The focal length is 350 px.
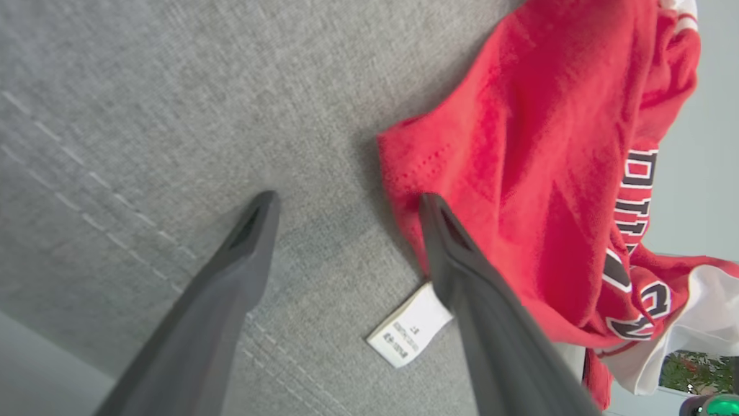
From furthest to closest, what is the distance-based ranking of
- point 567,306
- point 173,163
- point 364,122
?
point 567,306 > point 364,122 > point 173,163

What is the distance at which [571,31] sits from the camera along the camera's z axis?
11.1cm

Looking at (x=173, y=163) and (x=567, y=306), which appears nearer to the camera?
(x=173, y=163)

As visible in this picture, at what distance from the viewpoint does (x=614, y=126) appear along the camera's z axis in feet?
0.413

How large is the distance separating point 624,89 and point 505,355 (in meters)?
0.104

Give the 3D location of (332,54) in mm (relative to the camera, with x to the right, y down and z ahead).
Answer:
(-9, -35, 78)

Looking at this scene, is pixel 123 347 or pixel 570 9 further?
pixel 570 9

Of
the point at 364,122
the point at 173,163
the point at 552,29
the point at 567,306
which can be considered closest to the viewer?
the point at 173,163

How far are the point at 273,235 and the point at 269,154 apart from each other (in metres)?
0.019

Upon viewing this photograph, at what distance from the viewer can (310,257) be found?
93 mm

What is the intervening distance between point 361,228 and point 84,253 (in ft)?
0.214

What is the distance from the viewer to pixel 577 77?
0.363ft

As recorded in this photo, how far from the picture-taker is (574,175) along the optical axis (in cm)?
13.7

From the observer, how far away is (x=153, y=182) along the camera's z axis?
6.4 cm

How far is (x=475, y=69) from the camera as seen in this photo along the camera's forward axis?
0.360ft

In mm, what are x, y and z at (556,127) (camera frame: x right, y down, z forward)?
(60, -26, 118)

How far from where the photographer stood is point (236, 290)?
7.2 cm

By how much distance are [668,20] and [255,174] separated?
192 mm

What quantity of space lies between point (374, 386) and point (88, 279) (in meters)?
0.101

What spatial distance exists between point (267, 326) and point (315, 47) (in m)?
0.071

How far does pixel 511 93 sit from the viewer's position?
0.399 feet

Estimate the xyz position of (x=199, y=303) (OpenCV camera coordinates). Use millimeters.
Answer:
(-33, 19, 66)

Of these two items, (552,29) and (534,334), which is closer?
(534,334)
